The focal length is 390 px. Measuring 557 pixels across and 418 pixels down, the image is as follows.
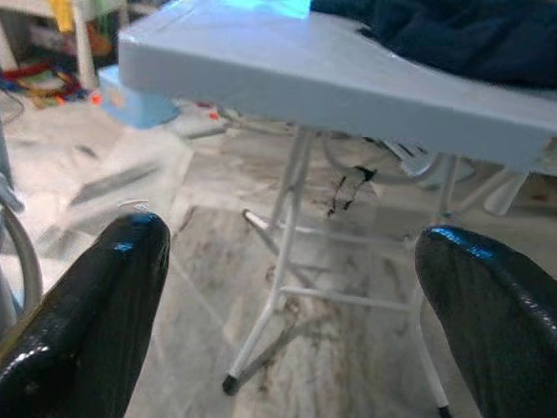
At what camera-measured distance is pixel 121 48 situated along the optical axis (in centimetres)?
30.3

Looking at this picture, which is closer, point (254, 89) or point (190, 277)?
point (254, 89)

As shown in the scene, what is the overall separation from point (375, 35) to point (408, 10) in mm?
41

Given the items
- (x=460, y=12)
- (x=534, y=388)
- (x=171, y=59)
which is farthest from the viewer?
(x=460, y=12)

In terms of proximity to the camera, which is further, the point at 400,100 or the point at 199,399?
the point at 199,399

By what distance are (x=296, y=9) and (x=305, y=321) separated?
726mm

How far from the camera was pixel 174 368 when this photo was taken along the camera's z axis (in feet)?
2.753

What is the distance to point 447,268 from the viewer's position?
90 mm

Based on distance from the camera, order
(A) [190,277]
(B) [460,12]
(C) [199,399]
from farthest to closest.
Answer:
(A) [190,277]
(C) [199,399]
(B) [460,12]

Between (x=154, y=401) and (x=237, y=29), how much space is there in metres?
0.729

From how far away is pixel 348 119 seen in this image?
32.4cm

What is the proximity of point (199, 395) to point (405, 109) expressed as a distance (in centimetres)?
73.4

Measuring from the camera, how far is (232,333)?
92.4 centimetres

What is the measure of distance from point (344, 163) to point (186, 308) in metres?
0.520

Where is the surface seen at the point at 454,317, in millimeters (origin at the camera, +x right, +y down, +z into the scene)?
(39, 24, 86)

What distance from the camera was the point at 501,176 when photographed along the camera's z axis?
2.309 feet

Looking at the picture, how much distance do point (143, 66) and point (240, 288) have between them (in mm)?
792

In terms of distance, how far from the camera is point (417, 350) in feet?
2.918

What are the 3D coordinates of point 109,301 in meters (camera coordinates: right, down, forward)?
(-0.029, 0.016, 0.065)

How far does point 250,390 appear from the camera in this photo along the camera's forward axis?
2.735ft

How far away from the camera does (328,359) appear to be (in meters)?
0.919

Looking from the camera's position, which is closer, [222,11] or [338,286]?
[222,11]

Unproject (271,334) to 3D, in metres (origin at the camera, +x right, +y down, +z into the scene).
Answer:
(-0.016, 0.307, 0.942)
